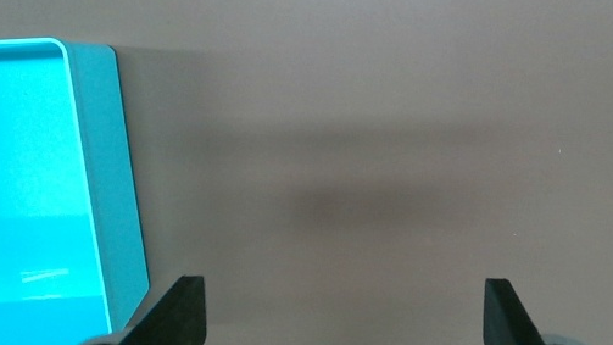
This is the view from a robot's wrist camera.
How far ahead along the tool axis is the teal box at <106, 189> from the TCP in centimeters?
31.4 centimeters
Would a move to the left bring the gripper in line with the teal box at <106, 189>? (Y/N)
Y
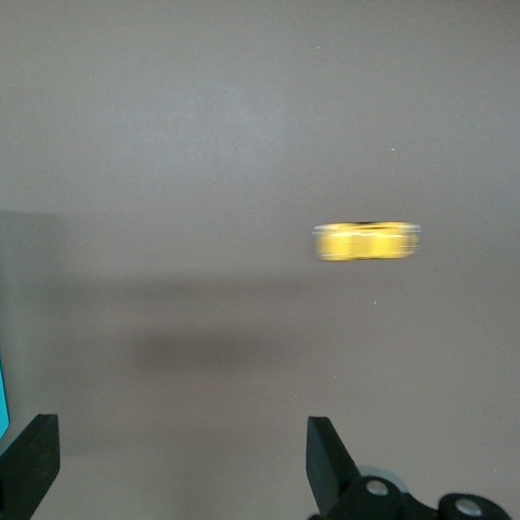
How far ahead along the tool axis is the car from the TCP in centimeters?
37.8 centimeters
Would a move to the left bring the gripper in line with the car? (Y/N)
N
